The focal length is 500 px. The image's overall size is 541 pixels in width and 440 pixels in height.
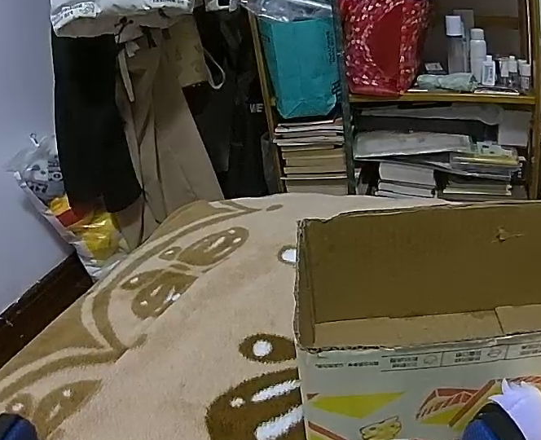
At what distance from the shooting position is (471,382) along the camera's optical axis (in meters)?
0.275

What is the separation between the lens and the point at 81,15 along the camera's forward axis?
846 millimetres

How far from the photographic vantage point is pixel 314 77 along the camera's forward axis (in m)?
1.156

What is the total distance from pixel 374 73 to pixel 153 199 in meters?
0.645

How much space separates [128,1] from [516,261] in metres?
0.804

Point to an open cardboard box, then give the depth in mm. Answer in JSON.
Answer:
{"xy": [468, 304], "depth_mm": 419}

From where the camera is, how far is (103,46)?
1081mm

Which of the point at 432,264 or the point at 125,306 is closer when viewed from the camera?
the point at 432,264

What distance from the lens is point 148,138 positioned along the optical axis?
4.064 ft

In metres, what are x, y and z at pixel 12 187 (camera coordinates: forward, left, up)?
(1.207, 0.678, 0.101)

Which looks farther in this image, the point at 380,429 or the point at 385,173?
the point at 385,173

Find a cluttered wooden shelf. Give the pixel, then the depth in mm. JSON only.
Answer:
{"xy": [403, 27], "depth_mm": 1078}

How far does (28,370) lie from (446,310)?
16.32 inches

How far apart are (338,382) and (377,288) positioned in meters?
0.151

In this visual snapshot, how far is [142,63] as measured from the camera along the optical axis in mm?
1138

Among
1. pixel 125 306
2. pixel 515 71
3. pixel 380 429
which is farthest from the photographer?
pixel 515 71

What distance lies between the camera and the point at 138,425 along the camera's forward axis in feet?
1.195

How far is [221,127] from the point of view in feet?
4.394

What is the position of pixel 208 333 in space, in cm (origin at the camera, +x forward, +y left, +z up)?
(45.2, 5.7, -10.4)
